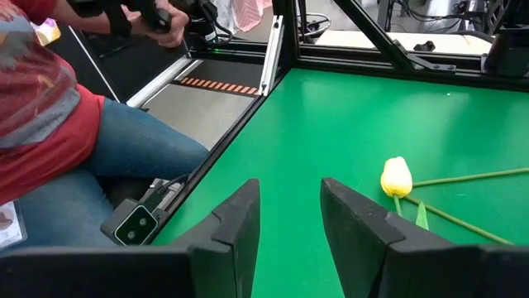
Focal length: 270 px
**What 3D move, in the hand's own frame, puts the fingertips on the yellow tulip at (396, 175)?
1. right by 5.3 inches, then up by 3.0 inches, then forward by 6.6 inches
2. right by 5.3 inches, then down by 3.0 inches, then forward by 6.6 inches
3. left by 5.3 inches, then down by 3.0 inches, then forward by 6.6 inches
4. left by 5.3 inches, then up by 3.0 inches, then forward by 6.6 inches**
2

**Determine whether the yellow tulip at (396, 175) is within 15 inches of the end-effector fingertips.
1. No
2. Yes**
2

